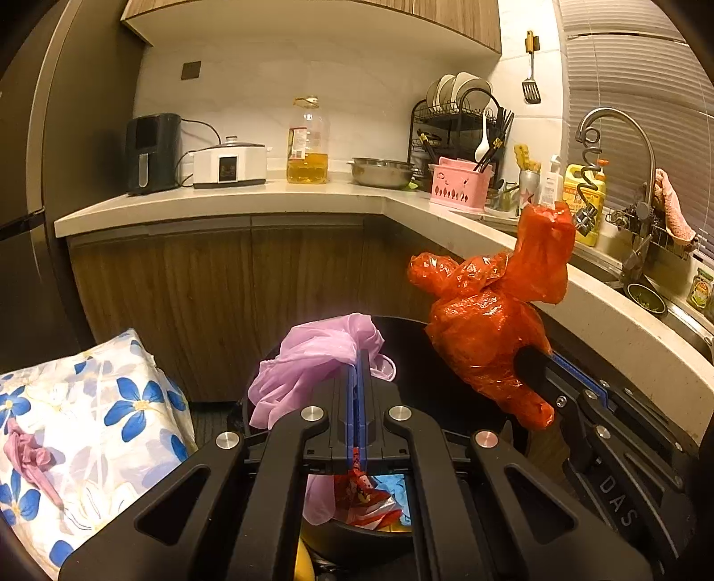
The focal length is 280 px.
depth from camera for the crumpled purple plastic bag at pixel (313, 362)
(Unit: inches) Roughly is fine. 4
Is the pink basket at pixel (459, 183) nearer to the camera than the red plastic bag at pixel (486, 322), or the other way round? red plastic bag
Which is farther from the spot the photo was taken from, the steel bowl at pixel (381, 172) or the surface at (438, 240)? steel bowl at pixel (381, 172)
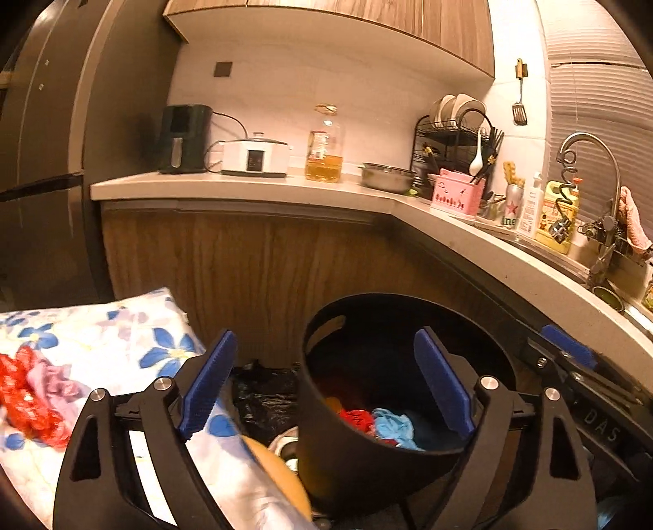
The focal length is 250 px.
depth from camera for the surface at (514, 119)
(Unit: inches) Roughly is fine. 28
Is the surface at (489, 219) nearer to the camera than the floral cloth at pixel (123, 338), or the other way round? floral cloth at pixel (123, 338)
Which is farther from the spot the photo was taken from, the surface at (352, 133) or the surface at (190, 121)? surface at (352, 133)
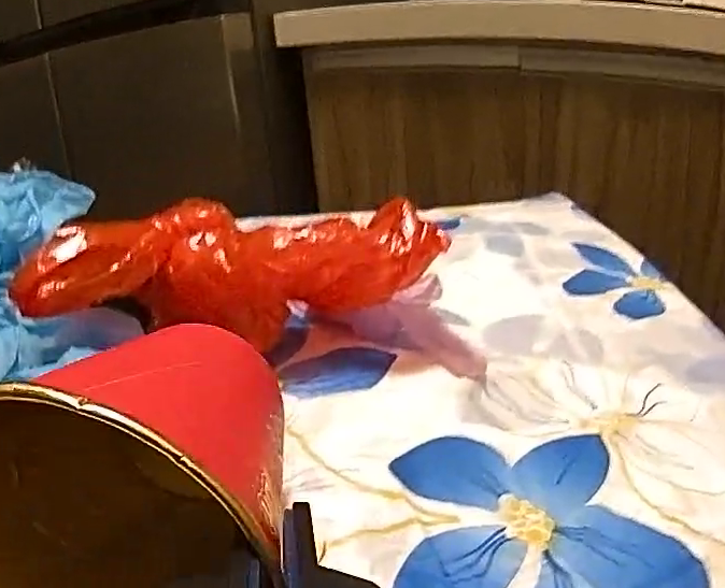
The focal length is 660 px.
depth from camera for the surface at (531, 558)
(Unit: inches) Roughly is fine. 7
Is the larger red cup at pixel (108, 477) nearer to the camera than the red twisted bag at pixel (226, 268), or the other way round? larger red cup
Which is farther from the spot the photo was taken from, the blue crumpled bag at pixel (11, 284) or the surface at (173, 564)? blue crumpled bag at pixel (11, 284)
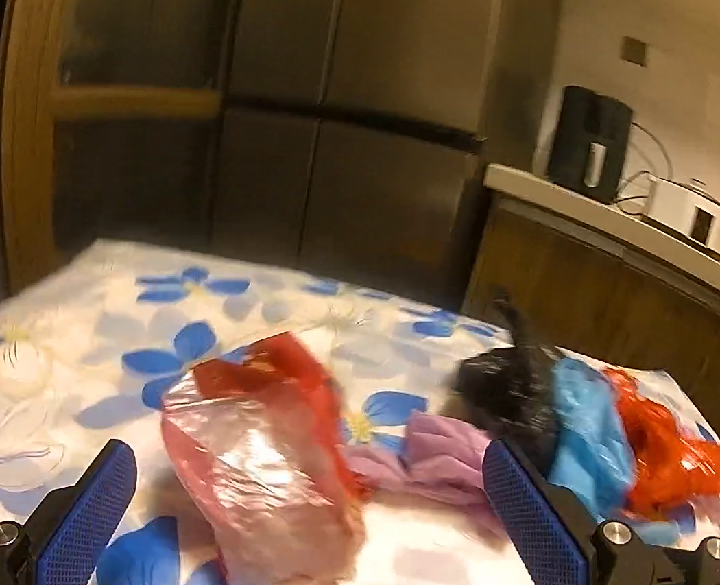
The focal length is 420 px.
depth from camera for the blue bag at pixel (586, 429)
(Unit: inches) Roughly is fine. 8
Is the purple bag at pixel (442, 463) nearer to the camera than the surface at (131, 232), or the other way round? purple bag at pixel (442, 463)
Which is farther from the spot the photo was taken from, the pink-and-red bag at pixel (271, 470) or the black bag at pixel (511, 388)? black bag
